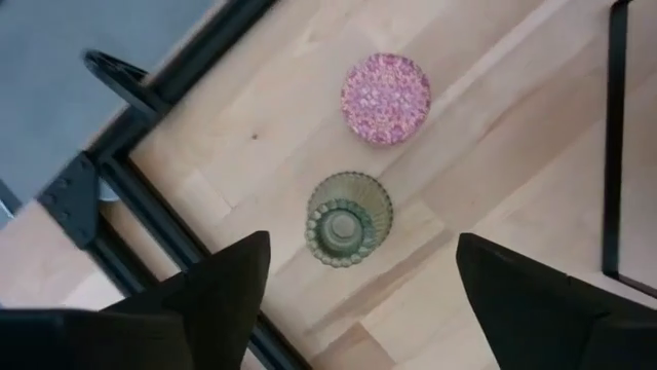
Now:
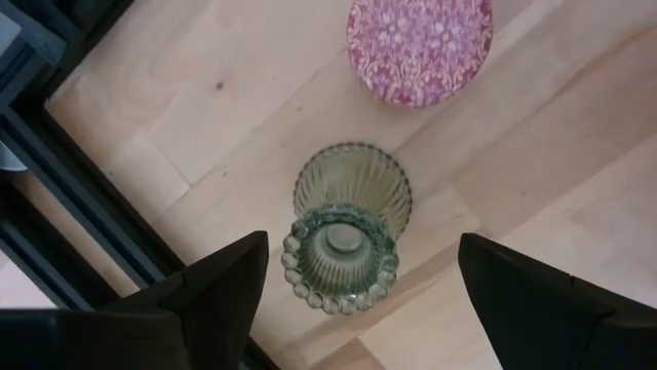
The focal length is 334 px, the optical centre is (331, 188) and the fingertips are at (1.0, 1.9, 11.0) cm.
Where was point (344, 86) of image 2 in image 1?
[340, 133]
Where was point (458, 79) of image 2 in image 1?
[412, 125]
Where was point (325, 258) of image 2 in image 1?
[332, 240]
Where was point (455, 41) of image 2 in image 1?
[407, 102]
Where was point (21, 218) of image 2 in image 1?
[108, 236]
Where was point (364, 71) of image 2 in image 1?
[353, 123]
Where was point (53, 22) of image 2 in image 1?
[149, 99]
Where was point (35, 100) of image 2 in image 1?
[124, 152]
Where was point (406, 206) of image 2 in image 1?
[388, 214]
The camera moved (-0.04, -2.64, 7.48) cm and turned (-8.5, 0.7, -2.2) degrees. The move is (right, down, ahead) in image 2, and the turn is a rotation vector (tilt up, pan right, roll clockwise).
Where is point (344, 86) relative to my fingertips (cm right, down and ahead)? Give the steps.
In image 1: (340, 133)
Lens distortion: small
With the camera's turn undone = (340, 133) rotated by (8.5, -0.7, 2.2) degrees = (339, 81)
Parallax in x = 339 - 344 = -5 px, too small to triangulate
Depth by eye: about 18.4 cm
Right of the camera = (x - centre x) * depth / focal length = (344 - 331) * 18.4 / 334 = 0.7 cm
Down from the camera = (y - centre y) * depth / focal length = (86 - 188) * 18.4 / 334 = -5.6 cm
Offset = (right, down, depth) - fingertips = (0.7, -5.6, 18.4) - (1.0, 1.9, 11.0) = (-0.3, -7.5, 7.4) cm
If I closed now, would that point be between the fingertips? no
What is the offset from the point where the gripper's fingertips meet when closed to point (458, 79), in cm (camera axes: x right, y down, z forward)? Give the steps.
In image 1: (412, 125)
Lens distortion: small
With the camera's turn undone = (412, 125) rotated by (8.5, -0.7, 2.2) degrees = (414, 75)
Parallax in x = 414 - 458 = -44 px
Pixels from centre = 414 - 331 = 83 px
Depth = (focal length * move right - pixels from centre * move ahead) / parallax = (334 * (-0.04) - 83 * 7.48) / (-44) = (-13.36 - 620.84) / (-44) = -634.2 / (-44) = 14.4 cm
Right of the camera = (x - centre x) * depth / focal length = (458 - 331) * 14.4 / 334 = 5.5 cm
Down from the camera = (y - centre y) * depth / focal length = (79 - 188) * 14.4 / 334 = -4.7 cm
Offset = (right, down, depth) - fingertips = (5.5, -4.7, 14.4) - (1.0, 1.9, 11.0) = (4.5, -6.6, 3.4) cm
If I closed now, would that point be between the fingertips? no
